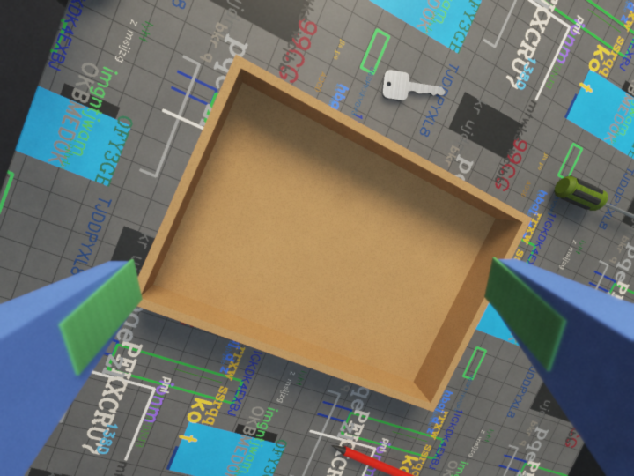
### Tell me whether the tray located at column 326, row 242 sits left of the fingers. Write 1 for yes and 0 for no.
0

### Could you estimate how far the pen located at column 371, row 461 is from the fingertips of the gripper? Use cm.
Around 31 centimeters to the pen located at column 371, row 461.

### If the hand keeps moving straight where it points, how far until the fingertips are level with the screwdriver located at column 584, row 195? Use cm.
Approx. 21 centimeters.

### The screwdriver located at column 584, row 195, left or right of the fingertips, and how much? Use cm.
Around 24 centimeters to the right.

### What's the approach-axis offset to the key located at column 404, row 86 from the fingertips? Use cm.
22 centimeters ahead.

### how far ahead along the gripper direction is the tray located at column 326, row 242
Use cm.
Close to 18 centimeters.

